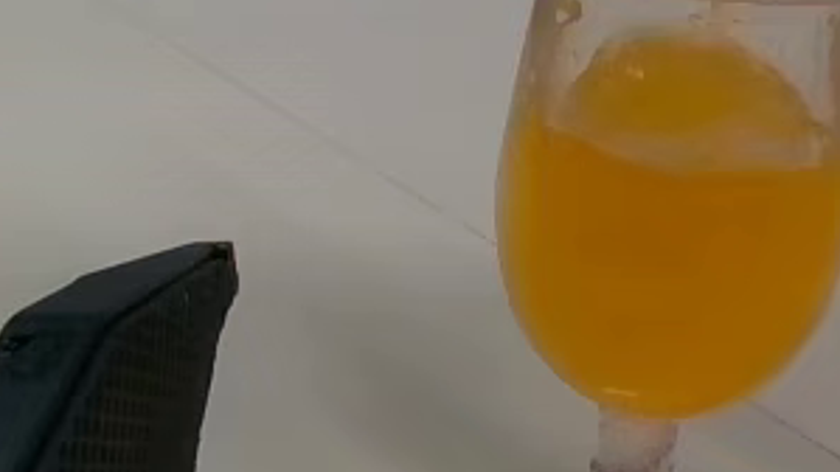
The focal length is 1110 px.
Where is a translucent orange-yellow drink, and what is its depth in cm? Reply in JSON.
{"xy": [681, 200], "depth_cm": 19.2}
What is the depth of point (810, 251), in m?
0.21
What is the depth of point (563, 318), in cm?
21.1
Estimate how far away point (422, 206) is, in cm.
48.0
